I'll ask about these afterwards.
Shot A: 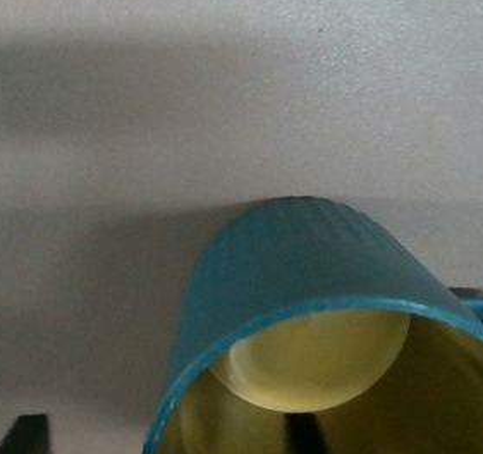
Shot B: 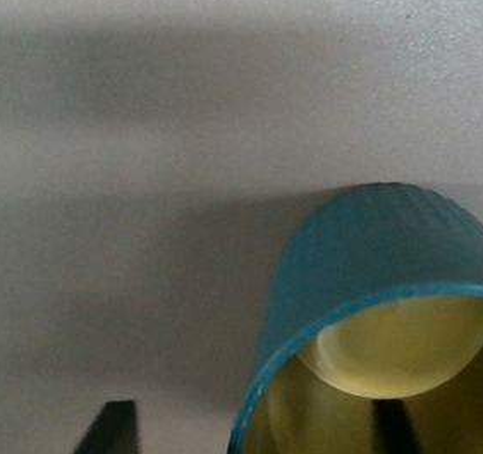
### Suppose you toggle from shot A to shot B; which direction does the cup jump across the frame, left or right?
Right

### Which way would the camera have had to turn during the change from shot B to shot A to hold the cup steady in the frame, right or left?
Left

